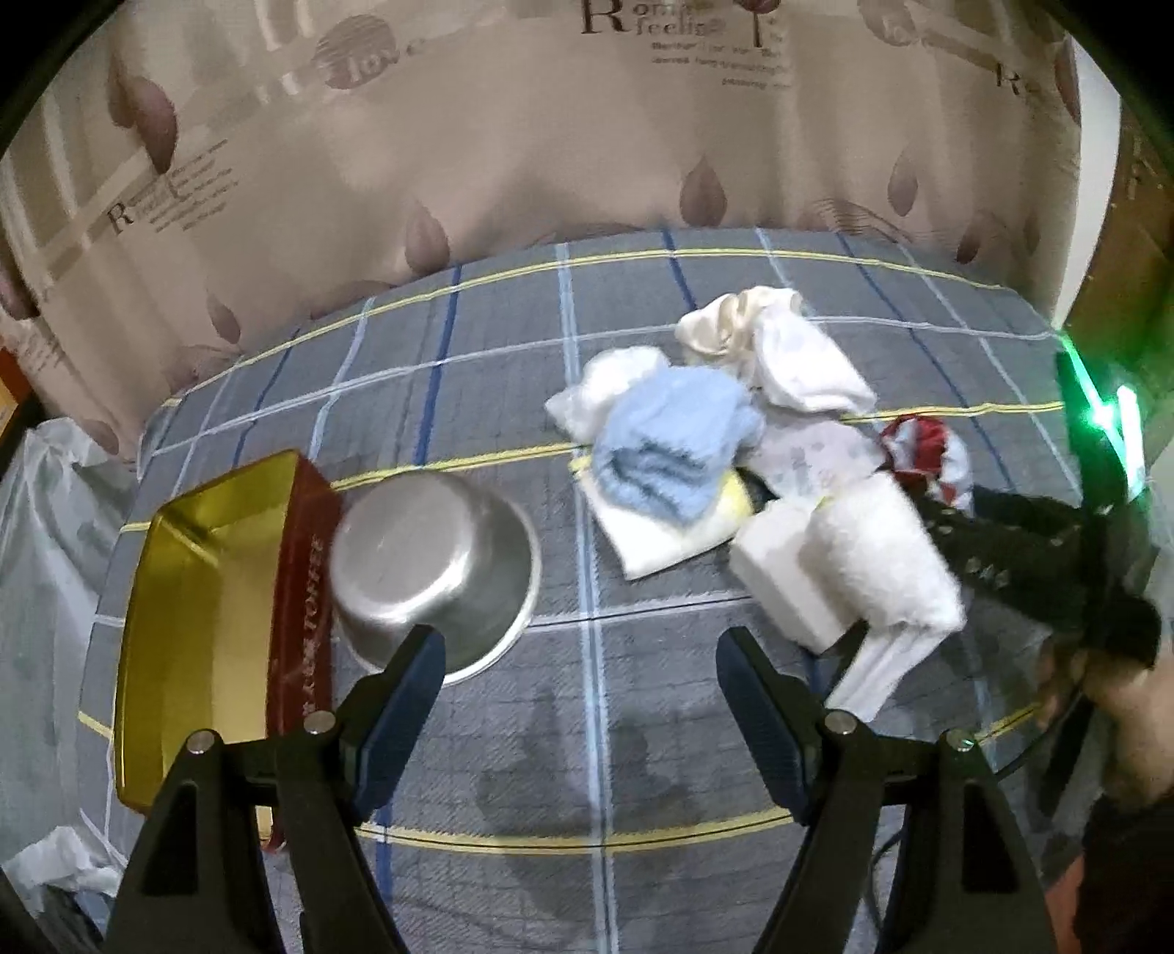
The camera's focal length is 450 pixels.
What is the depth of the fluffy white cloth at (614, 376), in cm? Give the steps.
Physical size ≈ 7.0 cm
Endpoints: (562, 429), (645, 346)
Size in pixels = sqrt((645 - 562)^2 + (429 - 346)^2) = 117 px
Depth = focal length * physical size / size in pixels = 450 * 7.0 / 117 = 26.9 cm
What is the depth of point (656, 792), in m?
0.162
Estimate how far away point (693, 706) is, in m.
0.181
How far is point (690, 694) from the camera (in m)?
0.184
